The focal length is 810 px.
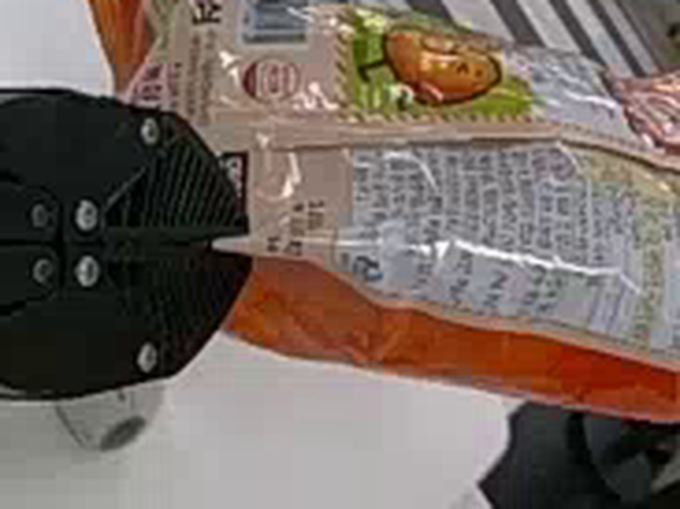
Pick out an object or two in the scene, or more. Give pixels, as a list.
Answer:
- orange bag [499,224]

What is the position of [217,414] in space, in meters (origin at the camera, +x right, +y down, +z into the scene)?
(-0.056, 0.076, 0.405)

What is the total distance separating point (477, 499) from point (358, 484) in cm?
15.1

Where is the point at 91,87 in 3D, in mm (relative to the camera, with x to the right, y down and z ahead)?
(-129, -90, 461)

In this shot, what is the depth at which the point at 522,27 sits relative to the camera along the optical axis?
12.241 feet

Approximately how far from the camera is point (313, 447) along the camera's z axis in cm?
43.5

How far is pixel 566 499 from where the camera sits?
1.986 m

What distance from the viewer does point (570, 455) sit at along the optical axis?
2106mm

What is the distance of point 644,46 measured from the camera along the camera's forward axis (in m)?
5.716

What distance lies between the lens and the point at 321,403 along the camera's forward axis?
17.90 inches

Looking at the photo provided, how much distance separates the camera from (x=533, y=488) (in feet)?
6.265

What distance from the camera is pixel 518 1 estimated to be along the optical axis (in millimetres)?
3916

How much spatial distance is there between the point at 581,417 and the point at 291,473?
6.329ft
